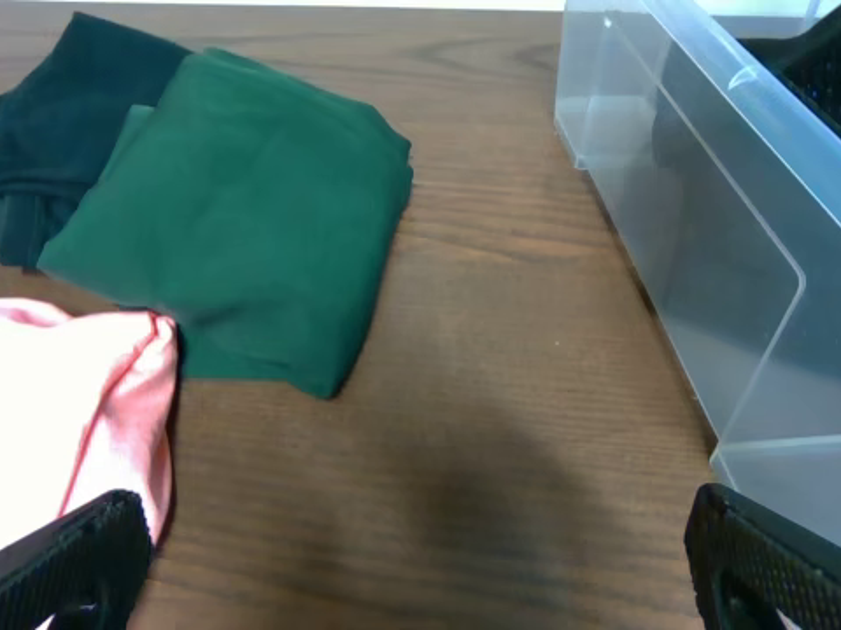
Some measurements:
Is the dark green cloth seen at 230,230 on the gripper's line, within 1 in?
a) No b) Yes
a
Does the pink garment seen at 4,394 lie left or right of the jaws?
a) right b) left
b
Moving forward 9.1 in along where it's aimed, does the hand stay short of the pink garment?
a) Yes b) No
b
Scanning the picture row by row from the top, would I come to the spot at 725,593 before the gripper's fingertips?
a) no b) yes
a
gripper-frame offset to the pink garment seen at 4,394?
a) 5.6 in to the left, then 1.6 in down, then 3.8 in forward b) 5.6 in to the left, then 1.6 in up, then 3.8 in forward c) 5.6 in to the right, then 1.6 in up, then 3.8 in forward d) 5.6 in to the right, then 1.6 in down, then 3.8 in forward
a
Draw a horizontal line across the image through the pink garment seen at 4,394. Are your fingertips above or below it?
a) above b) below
b
